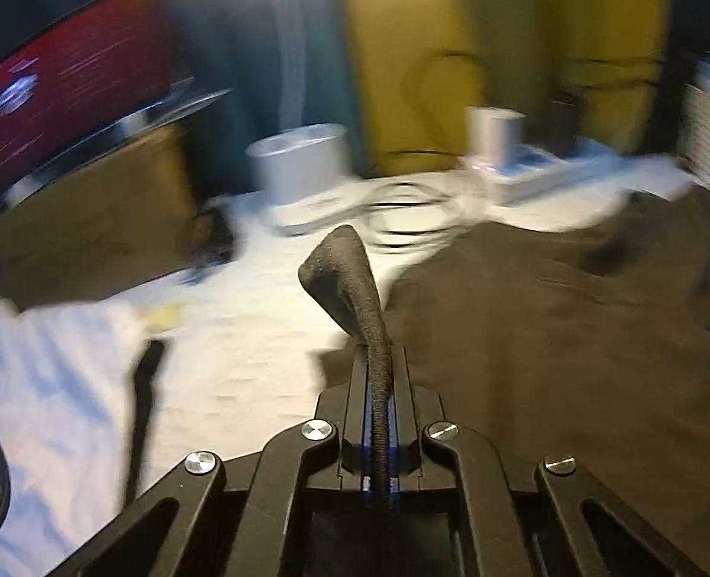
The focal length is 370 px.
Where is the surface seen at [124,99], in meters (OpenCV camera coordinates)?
(-0.210, -0.163, 0.257)

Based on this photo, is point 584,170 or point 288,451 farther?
point 584,170

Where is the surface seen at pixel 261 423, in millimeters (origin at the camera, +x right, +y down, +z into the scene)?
(-55, 79, 205)

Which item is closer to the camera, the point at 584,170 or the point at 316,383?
the point at 316,383

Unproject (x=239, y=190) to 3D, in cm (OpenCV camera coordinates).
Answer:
(-14.1, -11.6, 42.6)

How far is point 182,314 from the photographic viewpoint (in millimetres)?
284

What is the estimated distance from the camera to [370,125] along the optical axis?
0.382 meters

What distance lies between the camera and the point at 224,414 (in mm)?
212

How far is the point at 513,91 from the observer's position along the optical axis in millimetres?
336

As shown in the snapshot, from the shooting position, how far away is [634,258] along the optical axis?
0.239 metres

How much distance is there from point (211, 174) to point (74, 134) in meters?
0.180

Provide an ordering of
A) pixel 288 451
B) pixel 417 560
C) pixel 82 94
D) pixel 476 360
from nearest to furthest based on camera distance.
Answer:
pixel 288 451 < pixel 417 560 < pixel 476 360 < pixel 82 94

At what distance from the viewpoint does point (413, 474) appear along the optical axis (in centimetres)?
7.4

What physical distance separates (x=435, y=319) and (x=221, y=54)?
0.317 metres

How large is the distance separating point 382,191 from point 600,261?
22.7 centimetres

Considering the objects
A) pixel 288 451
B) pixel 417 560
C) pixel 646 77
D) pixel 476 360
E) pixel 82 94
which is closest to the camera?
pixel 288 451

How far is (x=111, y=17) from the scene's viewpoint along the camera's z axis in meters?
0.241

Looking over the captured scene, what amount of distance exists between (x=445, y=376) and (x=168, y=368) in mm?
190

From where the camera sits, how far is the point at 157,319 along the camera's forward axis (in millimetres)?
281

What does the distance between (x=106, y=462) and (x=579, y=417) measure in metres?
0.270

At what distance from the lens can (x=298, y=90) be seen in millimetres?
337

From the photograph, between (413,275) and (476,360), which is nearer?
(476,360)
